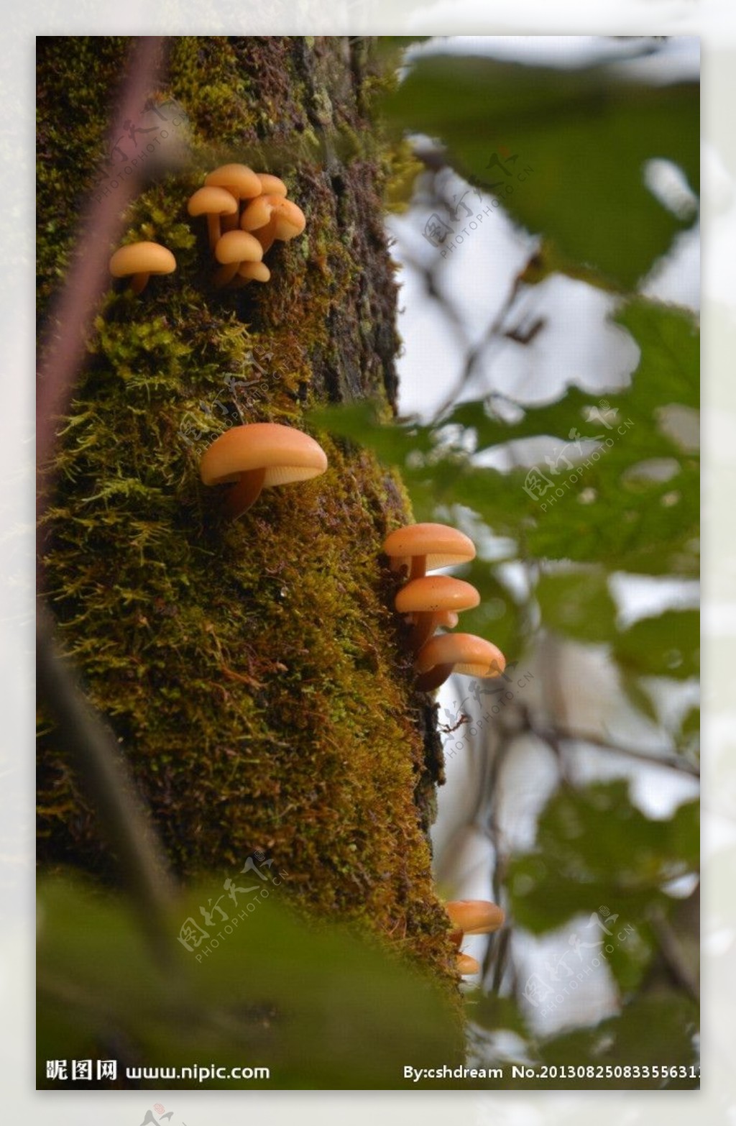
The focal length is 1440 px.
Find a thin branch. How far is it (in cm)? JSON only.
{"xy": [87, 272], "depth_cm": 45.3}
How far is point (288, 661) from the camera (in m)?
0.444
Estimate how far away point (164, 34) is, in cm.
48.1
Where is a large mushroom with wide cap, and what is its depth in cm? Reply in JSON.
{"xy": [260, 461], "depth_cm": 42.6}
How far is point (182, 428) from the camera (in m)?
0.443
